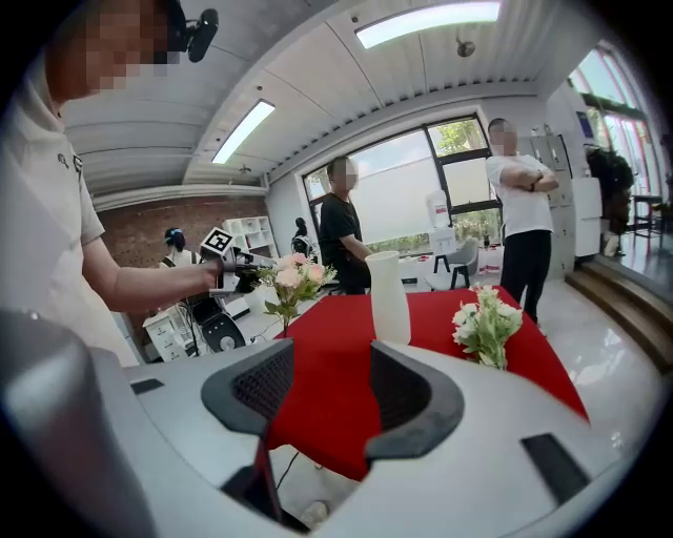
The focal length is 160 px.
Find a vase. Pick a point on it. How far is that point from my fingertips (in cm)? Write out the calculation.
Where the fingertips would meet: pixel (323, 339), depth ~ 10.7 cm
Vase: pixel (386, 296), depth ~ 33.9 cm
Ahead = object depth - fingertip depth = 33.9 - 10.7 = 23.2 cm
Right of the fingertips ~ 12.4 cm
Down from the fingertips ~ 1.8 cm
Distance = sqrt(ahead**2 + right**2 + down**2) = sqrt(23.2**2 + 12.4**2 + 1.8**2) = 26.4 cm
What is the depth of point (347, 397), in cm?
27.2
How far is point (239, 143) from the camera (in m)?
1.523
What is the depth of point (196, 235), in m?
2.401
